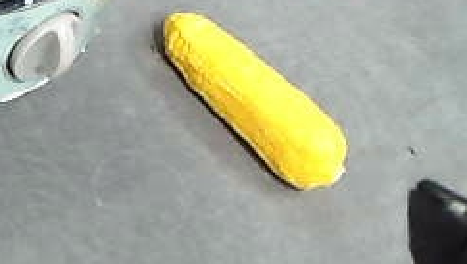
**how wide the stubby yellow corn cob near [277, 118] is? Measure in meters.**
0.041 m

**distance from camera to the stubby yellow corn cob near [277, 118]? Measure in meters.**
0.491 m

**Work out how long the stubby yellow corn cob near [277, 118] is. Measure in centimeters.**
13.5 cm

